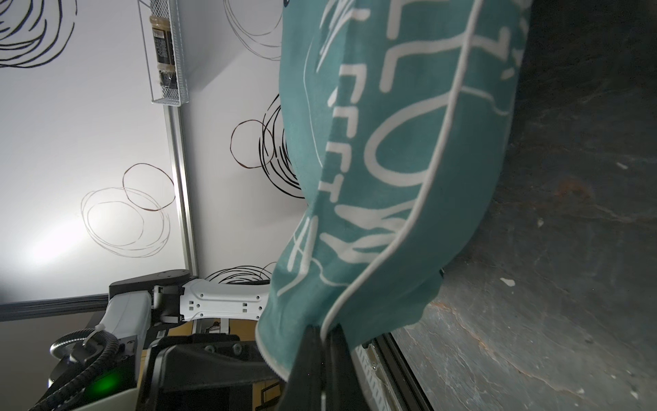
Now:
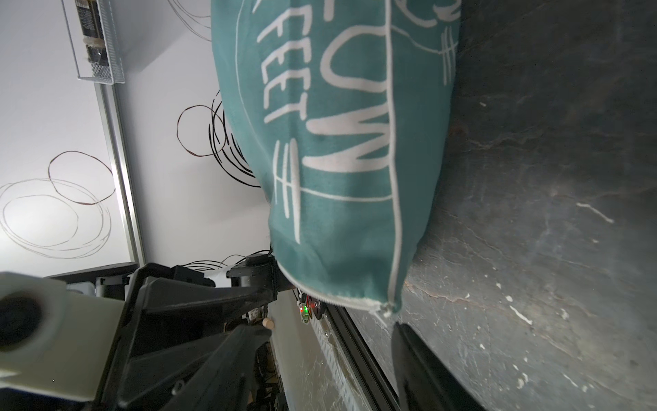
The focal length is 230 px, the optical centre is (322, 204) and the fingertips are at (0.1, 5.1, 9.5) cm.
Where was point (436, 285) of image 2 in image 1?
[530, 363]
